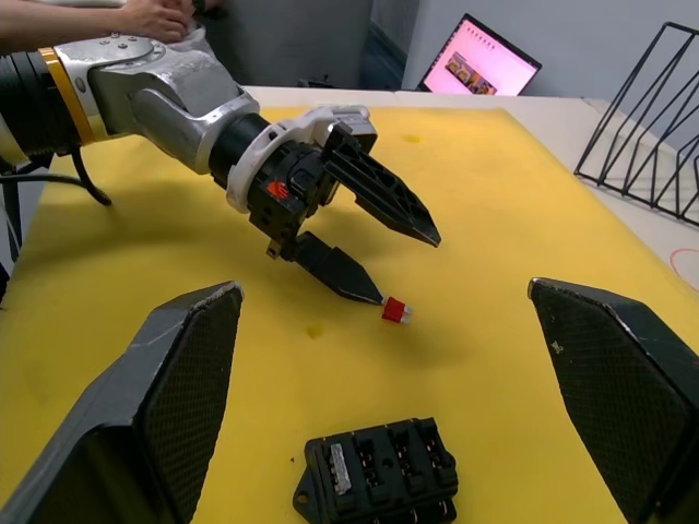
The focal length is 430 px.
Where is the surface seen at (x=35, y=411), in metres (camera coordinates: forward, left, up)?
(0.210, 0.158, -0.076)

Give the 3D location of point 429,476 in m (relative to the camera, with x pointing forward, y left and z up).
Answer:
(0.193, -0.035, -0.099)

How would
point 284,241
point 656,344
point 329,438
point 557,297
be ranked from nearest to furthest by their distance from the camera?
point 656,344, point 557,297, point 329,438, point 284,241

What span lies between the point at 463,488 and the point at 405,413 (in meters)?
0.048

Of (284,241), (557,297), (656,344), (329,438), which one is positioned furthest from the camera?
(284,241)

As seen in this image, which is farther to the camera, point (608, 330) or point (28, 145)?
point (28, 145)

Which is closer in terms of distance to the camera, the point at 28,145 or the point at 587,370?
the point at 587,370

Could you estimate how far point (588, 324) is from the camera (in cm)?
8.1

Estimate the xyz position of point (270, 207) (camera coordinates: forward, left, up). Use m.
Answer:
(0.252, 0.048, 0.030)

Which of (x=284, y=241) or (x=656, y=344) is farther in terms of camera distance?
(x=284, y=241)

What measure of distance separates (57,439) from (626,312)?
0.091 meters

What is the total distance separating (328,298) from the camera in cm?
29.8

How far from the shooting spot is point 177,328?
0.236 feet

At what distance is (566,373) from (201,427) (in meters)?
0.074

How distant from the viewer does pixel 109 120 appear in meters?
0.269

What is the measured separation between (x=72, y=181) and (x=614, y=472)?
38.9 centimetres

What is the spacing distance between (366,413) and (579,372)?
0.174 m

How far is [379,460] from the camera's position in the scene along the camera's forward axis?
0.634ft

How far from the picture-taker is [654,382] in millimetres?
64

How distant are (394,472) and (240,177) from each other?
17.4 centimetres

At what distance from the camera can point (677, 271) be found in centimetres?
45.8

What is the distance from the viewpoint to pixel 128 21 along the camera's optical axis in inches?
30.48

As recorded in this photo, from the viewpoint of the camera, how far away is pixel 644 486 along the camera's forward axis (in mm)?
66
